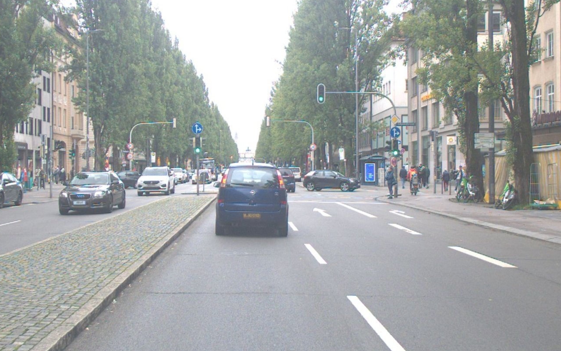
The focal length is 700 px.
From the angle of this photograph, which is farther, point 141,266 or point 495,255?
point 495,255

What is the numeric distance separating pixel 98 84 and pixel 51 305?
6883 centimetres

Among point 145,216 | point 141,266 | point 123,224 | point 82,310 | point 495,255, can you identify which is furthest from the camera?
point 145,216

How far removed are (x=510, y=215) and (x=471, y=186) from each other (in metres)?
8.79

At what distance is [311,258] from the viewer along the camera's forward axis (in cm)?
1193

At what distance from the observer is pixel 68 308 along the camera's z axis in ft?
22.7

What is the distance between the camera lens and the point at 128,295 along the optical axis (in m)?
8.26

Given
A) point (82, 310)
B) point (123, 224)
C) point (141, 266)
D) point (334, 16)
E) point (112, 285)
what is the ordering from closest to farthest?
point (82, 310)
point (112, 285)
point (141, 266)
point (123, 224)
point (334, 16)

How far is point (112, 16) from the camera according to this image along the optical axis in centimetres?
7247

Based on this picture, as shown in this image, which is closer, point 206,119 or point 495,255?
point 495,255

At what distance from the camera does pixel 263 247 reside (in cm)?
1359

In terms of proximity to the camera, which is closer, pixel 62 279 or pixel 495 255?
pixel 62 279

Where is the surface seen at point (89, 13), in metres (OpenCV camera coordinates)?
(-19.96, -16.12, 72.39)

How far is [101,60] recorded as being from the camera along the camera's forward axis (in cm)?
7249

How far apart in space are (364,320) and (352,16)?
7037cm

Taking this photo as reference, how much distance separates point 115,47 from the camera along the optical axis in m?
75.3

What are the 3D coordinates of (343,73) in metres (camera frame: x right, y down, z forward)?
(6.30, -9.68, 70.39)

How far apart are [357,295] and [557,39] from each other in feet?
118

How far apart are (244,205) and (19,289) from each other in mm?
7837

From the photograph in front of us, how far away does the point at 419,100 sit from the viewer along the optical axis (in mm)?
73172

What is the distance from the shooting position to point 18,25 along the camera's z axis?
4536 cm

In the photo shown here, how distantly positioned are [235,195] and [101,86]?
6169cm

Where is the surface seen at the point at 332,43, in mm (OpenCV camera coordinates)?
(5415, -13076, 73618)
